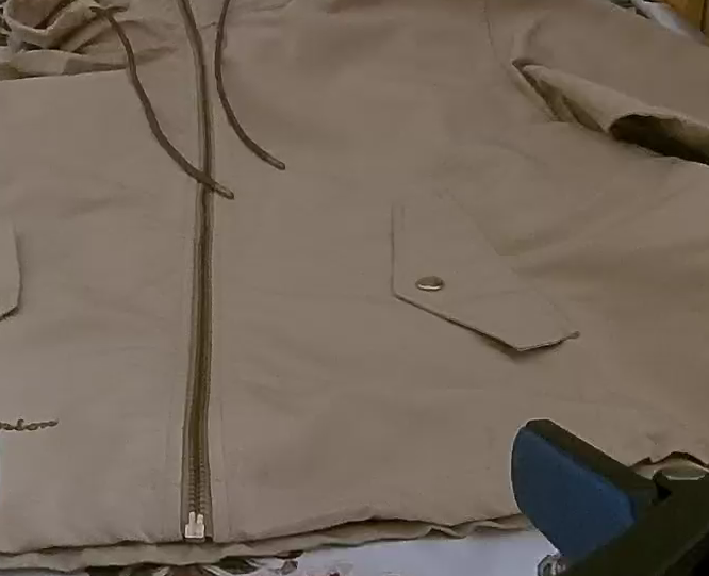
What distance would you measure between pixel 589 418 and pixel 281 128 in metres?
0.329

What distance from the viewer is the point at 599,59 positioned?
56.5 centimetres

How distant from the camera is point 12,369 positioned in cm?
36.5

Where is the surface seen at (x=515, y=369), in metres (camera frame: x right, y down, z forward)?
(0.075, 0.038, 0.364)

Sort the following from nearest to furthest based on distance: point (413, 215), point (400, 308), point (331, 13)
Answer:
point (400, 308), point (413, 215), point (331, 13)

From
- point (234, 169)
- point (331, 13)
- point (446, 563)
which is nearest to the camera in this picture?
point (446, 563)

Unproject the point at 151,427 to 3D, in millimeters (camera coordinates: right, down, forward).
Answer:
(-84, 59, 324)

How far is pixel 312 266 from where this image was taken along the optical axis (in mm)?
454

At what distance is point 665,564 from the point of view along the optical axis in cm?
7.2

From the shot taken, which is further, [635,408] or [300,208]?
[300,208]

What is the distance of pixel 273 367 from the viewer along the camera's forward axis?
1.260 feet

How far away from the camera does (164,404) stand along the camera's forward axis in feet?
1.129

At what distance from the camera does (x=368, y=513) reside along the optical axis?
11.11 inches

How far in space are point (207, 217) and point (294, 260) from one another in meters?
0.078

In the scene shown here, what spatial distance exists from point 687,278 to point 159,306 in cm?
27.3

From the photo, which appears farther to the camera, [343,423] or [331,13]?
[331,13]

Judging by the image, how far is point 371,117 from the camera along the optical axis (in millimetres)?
565

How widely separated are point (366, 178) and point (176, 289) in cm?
15.4

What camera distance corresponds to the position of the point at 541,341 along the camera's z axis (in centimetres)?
37.5

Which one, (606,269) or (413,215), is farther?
(413,215)

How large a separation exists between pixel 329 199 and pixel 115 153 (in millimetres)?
167

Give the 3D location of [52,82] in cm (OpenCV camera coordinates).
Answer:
(-24.4, -16.7, 60.2)

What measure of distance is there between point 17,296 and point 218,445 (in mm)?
181
